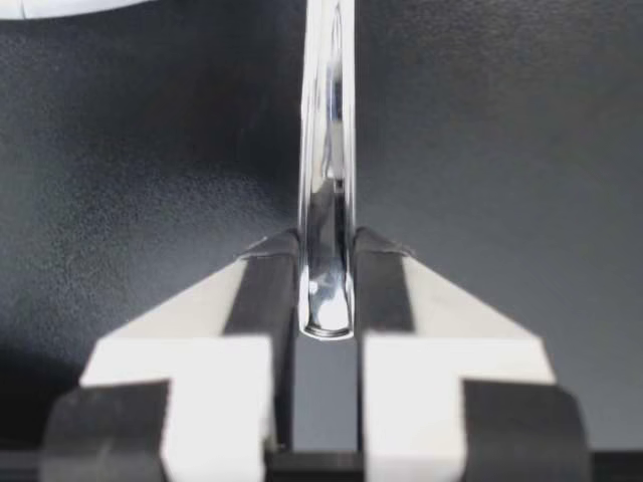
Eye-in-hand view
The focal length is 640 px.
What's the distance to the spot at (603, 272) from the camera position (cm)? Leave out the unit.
22
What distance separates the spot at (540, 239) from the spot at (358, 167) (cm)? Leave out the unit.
7
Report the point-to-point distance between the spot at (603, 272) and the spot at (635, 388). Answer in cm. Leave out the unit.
6
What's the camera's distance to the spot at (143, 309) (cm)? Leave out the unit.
19
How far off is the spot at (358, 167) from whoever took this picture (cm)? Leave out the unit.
19
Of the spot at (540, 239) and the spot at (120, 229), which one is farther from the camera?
spot at (540, 239)
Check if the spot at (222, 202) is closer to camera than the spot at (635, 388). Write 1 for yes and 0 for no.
1
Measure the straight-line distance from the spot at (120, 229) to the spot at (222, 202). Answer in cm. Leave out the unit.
3
